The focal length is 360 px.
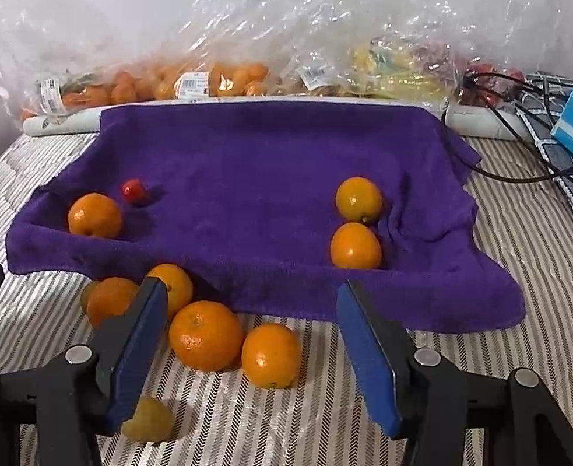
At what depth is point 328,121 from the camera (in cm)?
34.0

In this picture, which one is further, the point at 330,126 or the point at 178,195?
the point at 330,126

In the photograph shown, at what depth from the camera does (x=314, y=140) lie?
344 mm

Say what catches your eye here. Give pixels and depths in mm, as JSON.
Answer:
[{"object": "yellowish fruit", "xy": [148, 420], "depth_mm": 156}, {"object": "purple towel", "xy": [262, 171], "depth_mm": 319}, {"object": "small red fruit", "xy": [132, 191], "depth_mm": 285}]

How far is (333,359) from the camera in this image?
198 mm

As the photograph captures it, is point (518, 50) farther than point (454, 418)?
Yes

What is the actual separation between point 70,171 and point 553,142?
1.572ft

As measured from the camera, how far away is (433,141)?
0.283 m

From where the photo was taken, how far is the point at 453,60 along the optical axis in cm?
29.0

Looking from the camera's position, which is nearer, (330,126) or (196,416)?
(196,416)

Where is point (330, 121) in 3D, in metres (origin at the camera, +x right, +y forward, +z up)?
(0.044, 0.339, 0.109)

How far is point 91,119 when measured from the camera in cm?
40.4

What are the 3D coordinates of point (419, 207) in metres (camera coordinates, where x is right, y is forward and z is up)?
(0.101, 0.257, 0.017)

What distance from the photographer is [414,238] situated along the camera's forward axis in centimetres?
24.2

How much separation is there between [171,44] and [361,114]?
11.08 inches

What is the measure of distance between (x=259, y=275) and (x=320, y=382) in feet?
0.232

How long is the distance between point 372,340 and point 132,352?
0.059 meters

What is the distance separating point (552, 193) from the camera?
0.275m
